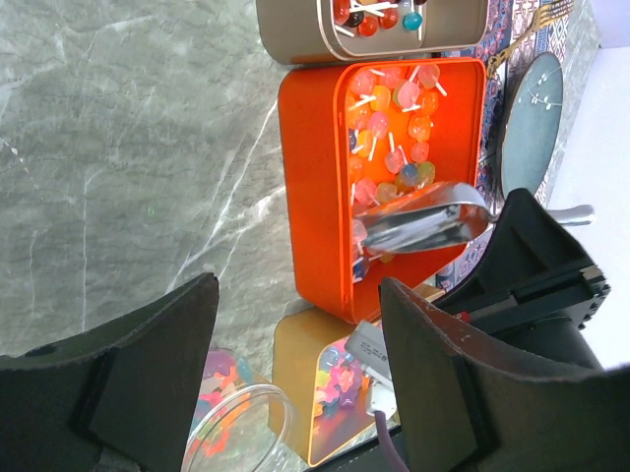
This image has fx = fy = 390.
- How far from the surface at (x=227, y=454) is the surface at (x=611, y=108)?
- It's about 35.4 inches.
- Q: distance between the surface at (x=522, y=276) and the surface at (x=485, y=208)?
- approx 2.3 inches
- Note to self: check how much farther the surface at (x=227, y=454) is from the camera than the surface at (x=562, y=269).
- About 3.4 inches.
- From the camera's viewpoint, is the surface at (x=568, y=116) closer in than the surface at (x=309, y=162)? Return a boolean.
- false
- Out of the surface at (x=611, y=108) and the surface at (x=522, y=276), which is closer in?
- The surface at (x=522, y=276), I think.
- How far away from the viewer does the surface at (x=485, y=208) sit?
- Maybe 11.1 inches.
